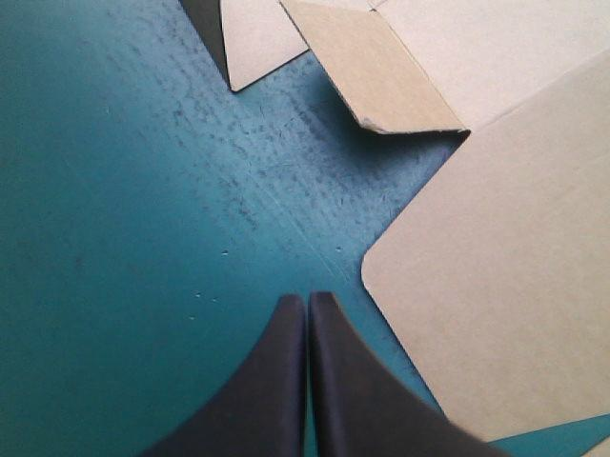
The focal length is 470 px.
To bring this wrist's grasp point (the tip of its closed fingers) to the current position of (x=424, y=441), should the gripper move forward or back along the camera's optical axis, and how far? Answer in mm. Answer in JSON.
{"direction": "back", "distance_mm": 61}

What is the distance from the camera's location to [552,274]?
0.270 metres

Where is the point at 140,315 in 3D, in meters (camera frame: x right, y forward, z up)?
(-0.096, 0.285, -0.067)

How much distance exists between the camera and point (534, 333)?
0.268 metres

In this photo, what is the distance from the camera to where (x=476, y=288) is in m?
0.273

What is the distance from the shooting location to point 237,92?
295 millimetres

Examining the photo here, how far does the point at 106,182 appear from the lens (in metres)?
0.294

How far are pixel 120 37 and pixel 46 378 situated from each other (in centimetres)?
21.5

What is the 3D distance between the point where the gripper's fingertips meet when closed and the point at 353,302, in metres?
0.162

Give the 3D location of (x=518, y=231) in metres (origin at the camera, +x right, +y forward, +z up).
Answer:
(0.126, 0.274, -0.016)

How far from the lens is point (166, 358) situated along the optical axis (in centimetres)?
28.1

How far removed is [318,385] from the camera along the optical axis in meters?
0.088

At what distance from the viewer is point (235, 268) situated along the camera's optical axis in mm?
284

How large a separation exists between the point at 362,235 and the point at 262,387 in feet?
0.685

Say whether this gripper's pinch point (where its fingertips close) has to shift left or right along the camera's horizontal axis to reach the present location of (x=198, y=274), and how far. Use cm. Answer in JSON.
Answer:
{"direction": "left", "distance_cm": 6.3}

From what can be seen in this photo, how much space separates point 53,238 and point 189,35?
152 millimetres

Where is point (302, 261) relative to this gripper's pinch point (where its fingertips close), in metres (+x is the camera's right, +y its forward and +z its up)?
(-0.001, 0.161, -0.002)

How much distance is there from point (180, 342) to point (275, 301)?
0.062 metres

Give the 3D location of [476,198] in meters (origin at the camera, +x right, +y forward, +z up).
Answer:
(0.103, 0.278, 0.004)

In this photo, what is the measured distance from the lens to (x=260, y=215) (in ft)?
0.938

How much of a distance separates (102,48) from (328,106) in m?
0.150

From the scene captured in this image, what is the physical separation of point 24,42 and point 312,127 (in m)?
0.195
